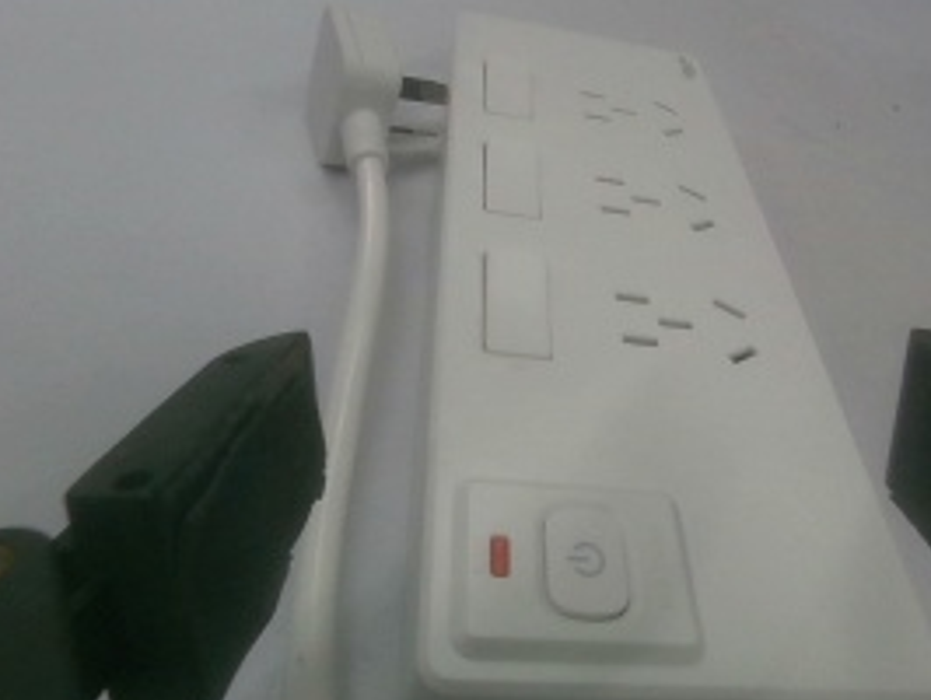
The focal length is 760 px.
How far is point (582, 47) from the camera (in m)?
0.248
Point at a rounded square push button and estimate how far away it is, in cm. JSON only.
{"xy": [579, 533], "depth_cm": 12.4}
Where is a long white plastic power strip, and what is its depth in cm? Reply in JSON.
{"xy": [670, 596], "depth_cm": 12.0}
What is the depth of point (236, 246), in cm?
18.6
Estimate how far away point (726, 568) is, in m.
0.127
